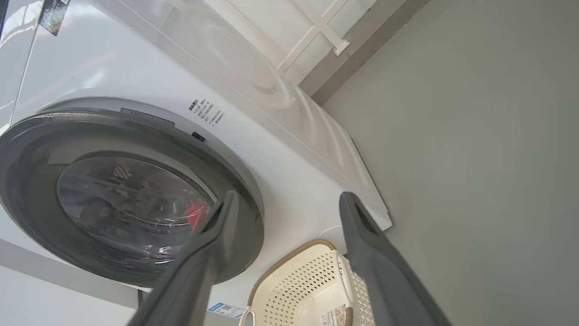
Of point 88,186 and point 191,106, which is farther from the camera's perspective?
point 88,186

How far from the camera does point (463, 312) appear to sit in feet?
1.374

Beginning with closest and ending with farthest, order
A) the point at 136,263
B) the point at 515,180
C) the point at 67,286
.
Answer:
the point at 515,180 → the point at 136,263 → the point at 67,286

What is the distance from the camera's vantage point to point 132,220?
2.074 ft

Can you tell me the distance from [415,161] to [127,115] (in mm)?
649

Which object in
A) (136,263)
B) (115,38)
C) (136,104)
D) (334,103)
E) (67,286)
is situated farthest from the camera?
(67,286)

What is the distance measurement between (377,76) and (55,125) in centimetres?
104.2

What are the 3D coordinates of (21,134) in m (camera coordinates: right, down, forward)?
(-0.381, -0.041, 0.339)

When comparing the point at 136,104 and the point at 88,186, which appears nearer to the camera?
the point at 136,104

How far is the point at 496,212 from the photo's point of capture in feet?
1.539

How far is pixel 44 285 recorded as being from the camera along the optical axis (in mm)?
1350

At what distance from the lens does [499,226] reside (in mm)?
453

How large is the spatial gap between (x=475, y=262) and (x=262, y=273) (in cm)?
47.1

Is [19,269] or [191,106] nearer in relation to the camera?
[191,106]

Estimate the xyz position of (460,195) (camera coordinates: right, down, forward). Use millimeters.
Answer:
(357, 69, 538)

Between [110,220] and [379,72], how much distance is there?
1.061 m

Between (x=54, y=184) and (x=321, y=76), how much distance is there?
115.7 centimetres

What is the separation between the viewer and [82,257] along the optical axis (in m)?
0.541

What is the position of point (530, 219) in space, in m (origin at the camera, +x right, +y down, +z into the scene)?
(0.404, 0.094, 0.422)

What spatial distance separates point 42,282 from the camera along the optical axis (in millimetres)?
1348

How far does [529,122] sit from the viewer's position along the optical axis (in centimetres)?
51.5

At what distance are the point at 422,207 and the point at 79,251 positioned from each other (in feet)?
2.564

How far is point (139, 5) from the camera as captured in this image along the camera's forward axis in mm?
381
